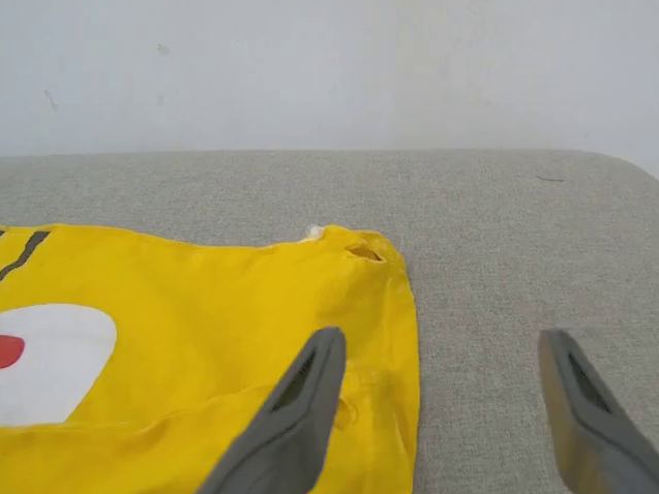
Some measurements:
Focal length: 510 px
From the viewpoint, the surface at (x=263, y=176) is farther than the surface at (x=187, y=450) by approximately 0.203 m.
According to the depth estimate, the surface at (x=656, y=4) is 0.454 m from the camera.
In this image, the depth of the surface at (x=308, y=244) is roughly 0.279 m.
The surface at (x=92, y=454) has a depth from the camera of 0.208 m.
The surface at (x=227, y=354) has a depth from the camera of 0.244 m.
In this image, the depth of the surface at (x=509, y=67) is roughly 0.512 m.
